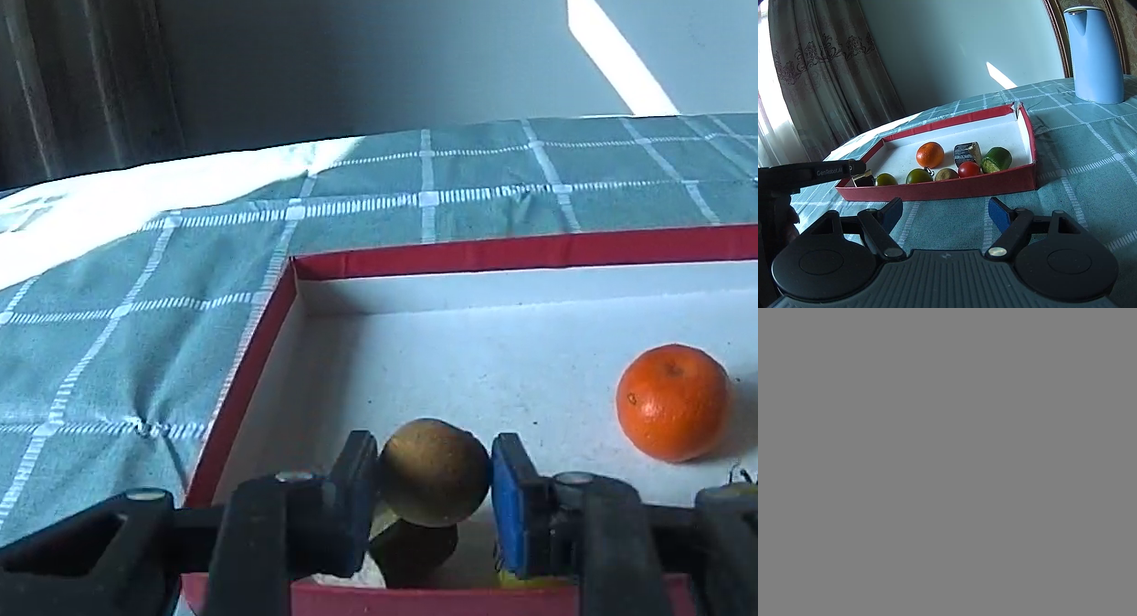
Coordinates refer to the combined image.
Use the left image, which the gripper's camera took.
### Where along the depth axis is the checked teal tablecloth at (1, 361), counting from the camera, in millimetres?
346 mm, roughly.

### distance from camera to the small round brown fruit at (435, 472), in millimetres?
136 mm, roughly.

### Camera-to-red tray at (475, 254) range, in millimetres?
That's 321 mm.

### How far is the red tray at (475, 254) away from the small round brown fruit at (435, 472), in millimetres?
Around 197 mm, point to point.

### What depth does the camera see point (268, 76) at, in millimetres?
It's 1171 mm away.

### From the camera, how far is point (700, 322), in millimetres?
Somewhere near 292 mm.

